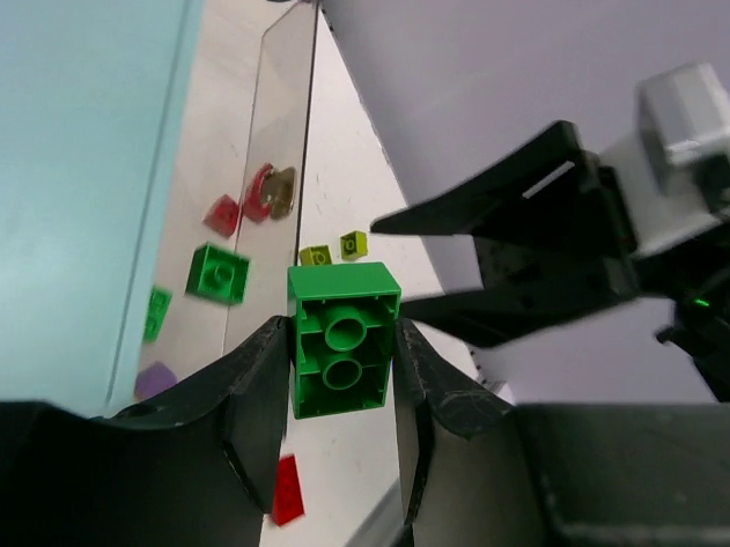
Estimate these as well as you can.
### With the surface at (149,293) as zero, what's the depth of the surface at (314,481)?
A: 31.1 centimeters
B: 10.1 centimeters
C: 17.7 centimeters
D: 54.7 centimeters
A

### How far from the camera would you say the surface at (510,130) is?
A: 135.2 centimeters
B: 67.1 centimeters
B

### Say whether the surface at (463,256) sits closer to the lens than the surface at (496,259) does.
A: No
B: Yes
A

### Depth-wise, the surface at (218,154) or the surface at (113,29): which comes first?
A: the surface at (113,29)
B: the surface at (218,154)
A

### In three-dimensional space, how far apart are the surface at (510,130) and the surface at (113,29)?
A: 16.6 centimeters
B: 30.8 centimeters
C: 106.9 centimeters
D: 57.4 centimeters
D

